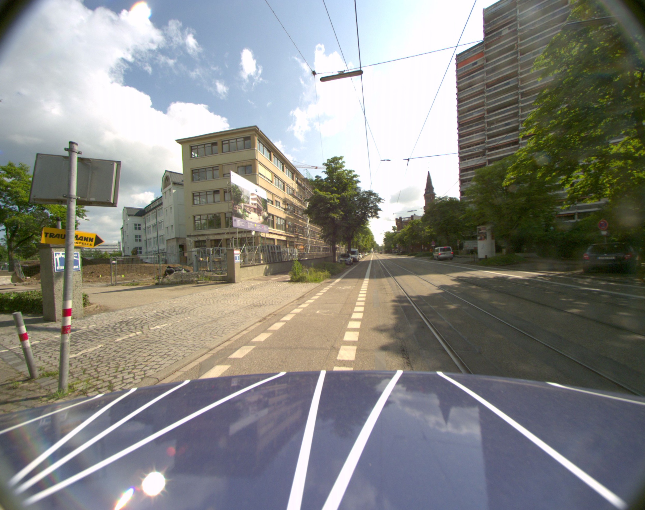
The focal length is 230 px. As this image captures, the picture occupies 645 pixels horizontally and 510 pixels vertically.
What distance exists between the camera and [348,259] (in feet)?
98.0

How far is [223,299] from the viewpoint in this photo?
359 inches

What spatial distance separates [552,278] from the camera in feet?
36.2

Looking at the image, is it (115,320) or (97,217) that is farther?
(115,320)

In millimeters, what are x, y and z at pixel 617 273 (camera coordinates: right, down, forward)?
(15086, 802, 11638)

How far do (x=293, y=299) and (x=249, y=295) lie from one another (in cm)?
223

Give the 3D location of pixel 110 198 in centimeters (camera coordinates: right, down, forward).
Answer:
(-303, -83, 322)

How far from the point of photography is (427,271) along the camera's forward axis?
1640 cm

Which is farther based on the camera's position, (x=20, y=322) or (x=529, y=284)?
(x=529, y=284)

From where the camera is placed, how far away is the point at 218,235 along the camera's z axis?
1429 inches

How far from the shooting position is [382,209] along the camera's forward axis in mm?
33104

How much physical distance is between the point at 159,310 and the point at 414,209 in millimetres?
41941

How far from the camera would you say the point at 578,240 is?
62.3ft

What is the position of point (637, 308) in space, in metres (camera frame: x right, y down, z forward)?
(7.56, 1.22, 5.45)

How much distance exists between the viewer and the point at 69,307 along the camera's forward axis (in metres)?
5.90

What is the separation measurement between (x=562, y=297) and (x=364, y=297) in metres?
5.87

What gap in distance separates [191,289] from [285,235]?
33.4 m

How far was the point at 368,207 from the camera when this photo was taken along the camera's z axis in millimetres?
32669

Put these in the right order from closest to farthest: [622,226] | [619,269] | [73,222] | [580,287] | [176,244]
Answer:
[580,287], [619,269], [622,226], [73,222], [176,244]

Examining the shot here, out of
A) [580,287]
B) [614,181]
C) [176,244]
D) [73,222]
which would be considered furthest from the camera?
[176,244]

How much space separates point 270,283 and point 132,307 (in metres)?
6.68

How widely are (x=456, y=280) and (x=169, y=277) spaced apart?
63.6ft

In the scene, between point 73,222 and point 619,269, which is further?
point 73,222
